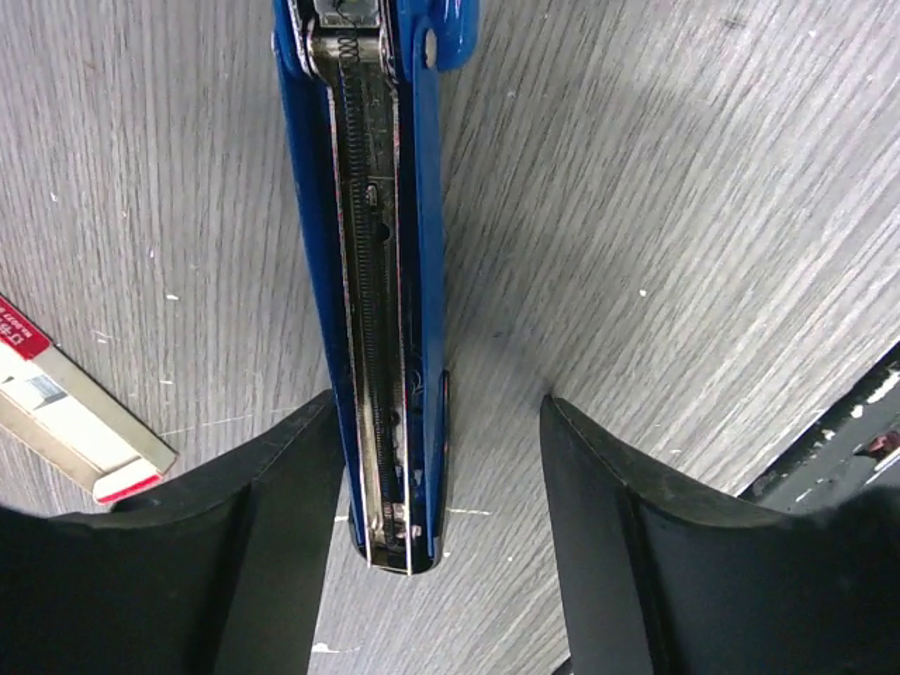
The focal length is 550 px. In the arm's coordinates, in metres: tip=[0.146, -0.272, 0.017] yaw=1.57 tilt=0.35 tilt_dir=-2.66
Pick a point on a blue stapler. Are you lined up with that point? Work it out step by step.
Blue stapler: pixel (360, 62)
Spot straight below the gripper: (442, 402)
Gap right in the picture ≈ -0.009 m
Gap up in the picture ≈ 0.085 m
Picture right, in the arm's axes = (cos(yaw), sin(yaw)) = (cos(1.57), sin(1.57)) = (0.001, 1.000)
Picture up, in the arm's axes = (-sin(yaw), cos(yaw)) = (-1.000, 0.001)
Move = gap right × picture right + gap up × picture up = -0.009 × (0.001, 1.000) + 0.085 × (-1.000, 0.001) = (-0.085, -0.009) m
Target = tip + move = (0.146, -0.272) + (-0.085, -0.009) = (0.061, -0.281) m
Distance to move = √((-0.085)² + (-0.009)²) = 0.085 m
Lined up (within 0.02 m)? 0.085 ≥ 0.02, so no
